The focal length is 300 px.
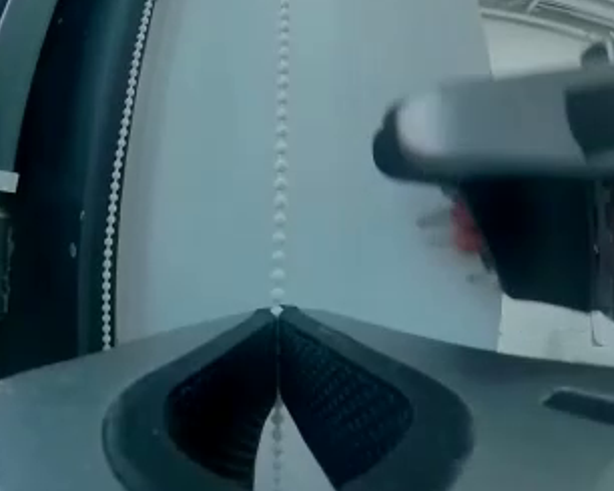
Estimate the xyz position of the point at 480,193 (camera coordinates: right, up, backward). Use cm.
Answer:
(6.3, 1.6, -10.3)

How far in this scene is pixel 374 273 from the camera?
0.164 metres

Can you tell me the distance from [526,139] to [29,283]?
22.3 centimetres

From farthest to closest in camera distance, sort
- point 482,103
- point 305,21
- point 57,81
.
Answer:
point 305,21
point 57,81
point 482,103

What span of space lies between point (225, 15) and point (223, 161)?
103mm

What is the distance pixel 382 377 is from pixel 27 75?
0.646 ft

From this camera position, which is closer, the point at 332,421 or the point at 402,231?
the point at 332,421

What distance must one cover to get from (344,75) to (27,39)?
17.7 centimetres

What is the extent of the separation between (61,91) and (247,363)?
166 mm

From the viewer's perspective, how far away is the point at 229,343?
0.087 meters

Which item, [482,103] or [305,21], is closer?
[482,103]

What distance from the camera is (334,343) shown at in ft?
0.297

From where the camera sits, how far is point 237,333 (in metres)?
0.096

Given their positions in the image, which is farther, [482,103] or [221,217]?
[221,217]

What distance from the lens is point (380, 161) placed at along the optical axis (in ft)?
0.347

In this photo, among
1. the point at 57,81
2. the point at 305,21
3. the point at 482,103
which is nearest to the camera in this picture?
the point at 482,103

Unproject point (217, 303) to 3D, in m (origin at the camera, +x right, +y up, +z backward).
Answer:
(-0.048, -0.033, -0.164)

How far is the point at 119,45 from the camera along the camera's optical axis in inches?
4.86

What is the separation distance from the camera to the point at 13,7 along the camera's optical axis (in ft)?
0.244

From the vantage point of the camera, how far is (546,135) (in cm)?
6.8

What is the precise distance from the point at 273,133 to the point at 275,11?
0.272 ft

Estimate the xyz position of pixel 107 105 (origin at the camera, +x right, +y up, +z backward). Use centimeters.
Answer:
(-10.5, 7.0, -12.6)

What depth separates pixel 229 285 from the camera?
0.545 feet
